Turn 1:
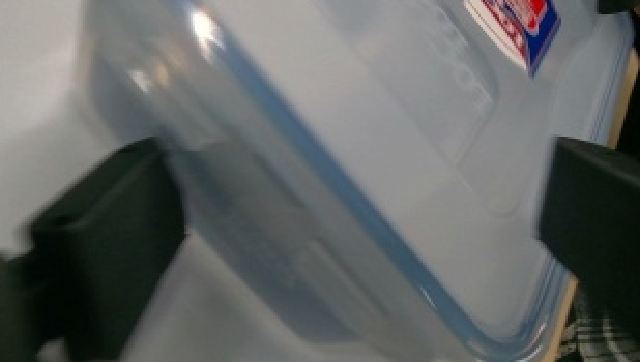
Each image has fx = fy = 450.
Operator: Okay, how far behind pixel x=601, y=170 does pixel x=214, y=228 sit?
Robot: 0.020 m
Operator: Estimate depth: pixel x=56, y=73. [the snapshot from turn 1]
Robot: 0.125 m
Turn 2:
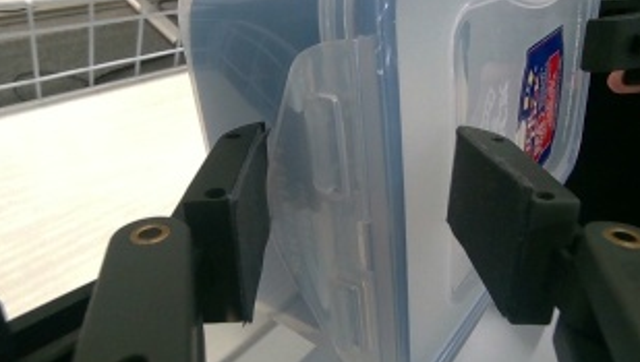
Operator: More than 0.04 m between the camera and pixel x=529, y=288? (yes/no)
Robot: Yes
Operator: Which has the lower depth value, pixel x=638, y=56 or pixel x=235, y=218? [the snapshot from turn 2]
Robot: Pixel x=235, y=218
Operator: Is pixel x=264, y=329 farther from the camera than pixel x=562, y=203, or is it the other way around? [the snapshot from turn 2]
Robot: Pixel x=264, y=329
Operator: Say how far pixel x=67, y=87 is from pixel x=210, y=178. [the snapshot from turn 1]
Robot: 0.066 m
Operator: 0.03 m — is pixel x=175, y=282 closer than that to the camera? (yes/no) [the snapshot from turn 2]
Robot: No
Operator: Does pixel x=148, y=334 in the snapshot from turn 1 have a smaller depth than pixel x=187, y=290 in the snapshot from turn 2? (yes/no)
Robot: No
